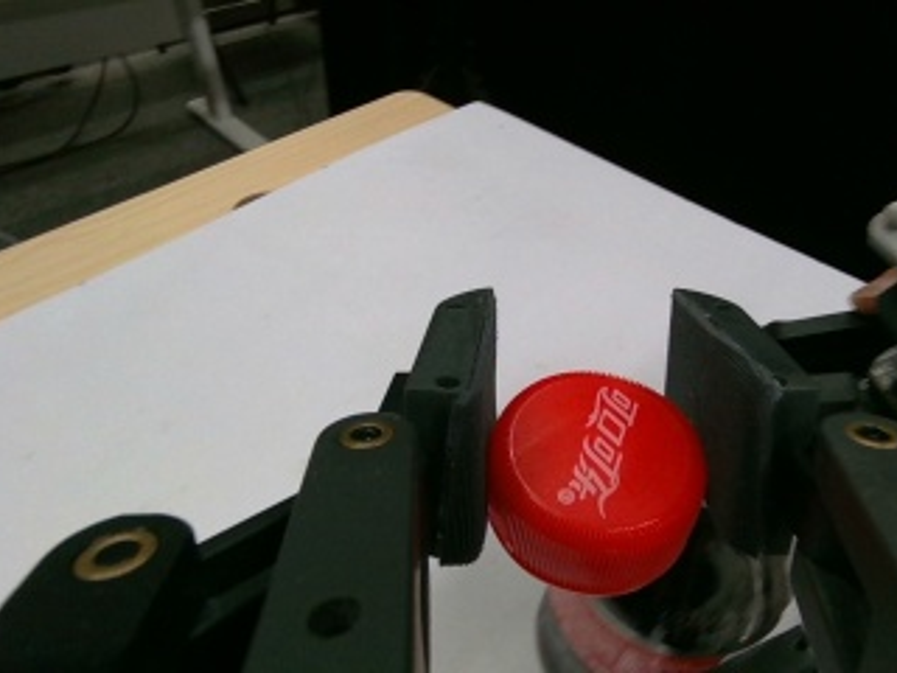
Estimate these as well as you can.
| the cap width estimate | 2.9 centimeters |
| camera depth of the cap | 8.2 centimeters |
